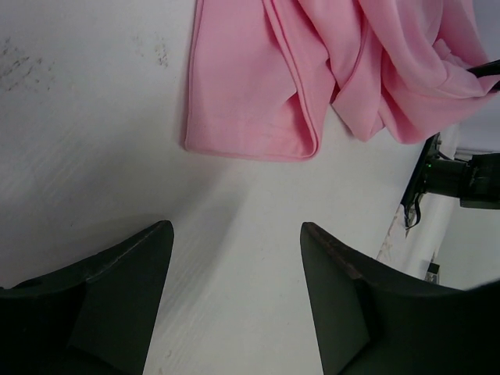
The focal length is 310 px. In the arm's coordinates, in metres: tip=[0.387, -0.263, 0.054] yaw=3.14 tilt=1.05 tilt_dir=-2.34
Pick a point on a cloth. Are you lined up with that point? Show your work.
Cloth: at (383, 83)
Going straight down, the gripper lands at: (203, 218)
Gap right in the image ≈ 0.164 m
Gap up in the image ≈ 0.082 m
Image right, in the arm's axes = (cos(yaw), sin(yaw)) = (cos(3.14), sin(3.14)) = (-1.000, 0.002)
Image up, in the arm's axes = (-sin(yaw), cos(yaw)) = (-0.002, -1.000)
Move = gap right · image right + gap up · image up = 0.164 · (-1.000, 0.002) + 0.082 · (-0.002, -1.000) = (-0.164, -0.082) m
Goal = tip + move = (0.387, -0.263) + (-0.164, -0.082) = (0.223, -0.345) m
Length of the move = √((-0.164)² + (-0.082)²) = 0.183 m
Lined up (within 0.02 m)? 0.183 ≥ 0.02, so no
